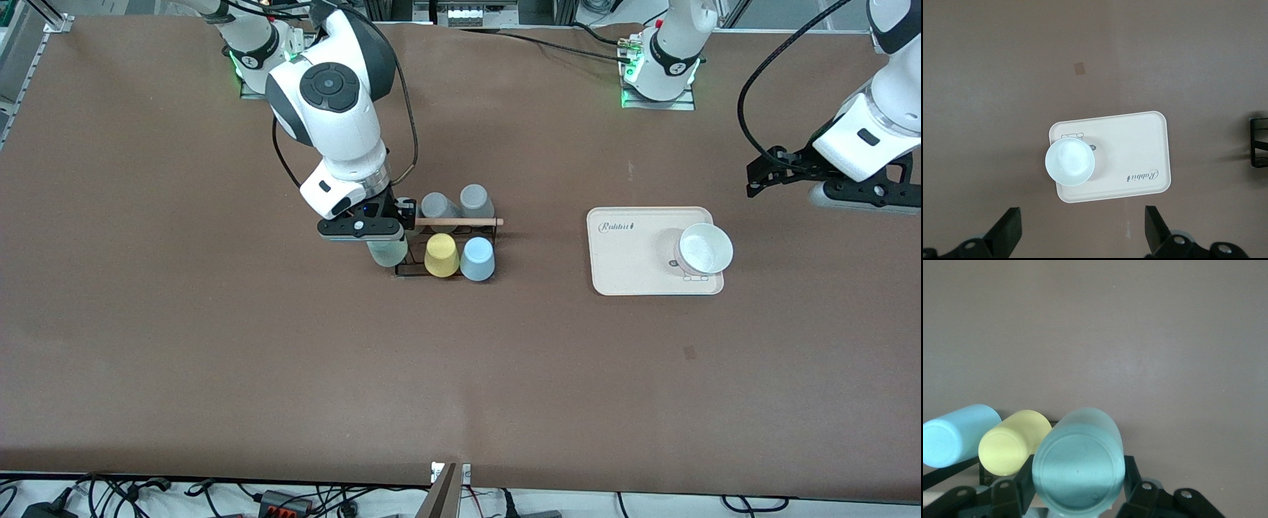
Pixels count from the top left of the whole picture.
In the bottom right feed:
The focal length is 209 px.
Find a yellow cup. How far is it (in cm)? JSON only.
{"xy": [1011, 445], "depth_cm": 23.3}
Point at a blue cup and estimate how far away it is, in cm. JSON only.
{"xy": [954, 440], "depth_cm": 23.4}
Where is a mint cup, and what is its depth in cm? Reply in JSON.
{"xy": [1079, 466], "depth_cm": 12.5}
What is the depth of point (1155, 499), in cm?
10.2
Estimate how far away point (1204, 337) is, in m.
0.392
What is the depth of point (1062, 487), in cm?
12.5
